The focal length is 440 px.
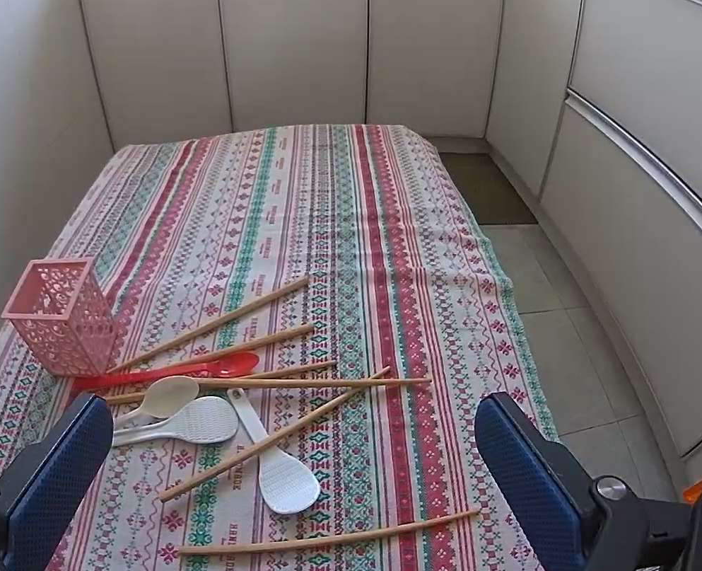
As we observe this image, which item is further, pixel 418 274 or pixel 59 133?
pixel 59 133

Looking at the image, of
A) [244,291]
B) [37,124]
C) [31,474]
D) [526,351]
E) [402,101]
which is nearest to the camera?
[31,474]

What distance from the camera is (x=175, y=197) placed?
61.1 centimetres

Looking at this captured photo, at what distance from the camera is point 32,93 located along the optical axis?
70.6 centimetres

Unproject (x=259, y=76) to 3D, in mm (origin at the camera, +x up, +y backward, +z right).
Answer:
(594, -1111, -248)

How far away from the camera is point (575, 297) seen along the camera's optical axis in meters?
0.952

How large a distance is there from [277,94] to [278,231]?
773 millimetres

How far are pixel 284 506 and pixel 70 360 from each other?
0.244m

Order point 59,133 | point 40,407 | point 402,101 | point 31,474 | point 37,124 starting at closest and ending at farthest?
1. point 31,474
2. point 40,407
3. point 37,124
4. point 59,133
5. point 402,101

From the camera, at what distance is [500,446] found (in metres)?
0.101

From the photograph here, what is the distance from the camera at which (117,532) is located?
27.5 cm

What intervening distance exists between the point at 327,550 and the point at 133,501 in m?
0.164

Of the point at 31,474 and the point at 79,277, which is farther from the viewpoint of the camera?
the point at 79,277

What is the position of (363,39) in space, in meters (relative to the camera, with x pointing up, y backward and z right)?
(0.678, -1.073, 0.051)

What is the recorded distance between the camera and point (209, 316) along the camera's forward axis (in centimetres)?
44.7

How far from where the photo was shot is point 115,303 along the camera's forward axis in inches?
17.53

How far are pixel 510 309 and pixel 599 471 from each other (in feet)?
1.466

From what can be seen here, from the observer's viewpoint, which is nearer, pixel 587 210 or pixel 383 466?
pixel 383 466

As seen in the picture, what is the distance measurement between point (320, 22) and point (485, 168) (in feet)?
2.285

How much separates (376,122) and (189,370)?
1.070 metres

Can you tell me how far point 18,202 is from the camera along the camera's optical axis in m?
0.700

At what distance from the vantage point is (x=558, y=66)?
852 millimetres

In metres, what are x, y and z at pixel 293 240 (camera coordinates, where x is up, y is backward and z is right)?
(0.058, -0.550, -0.074)
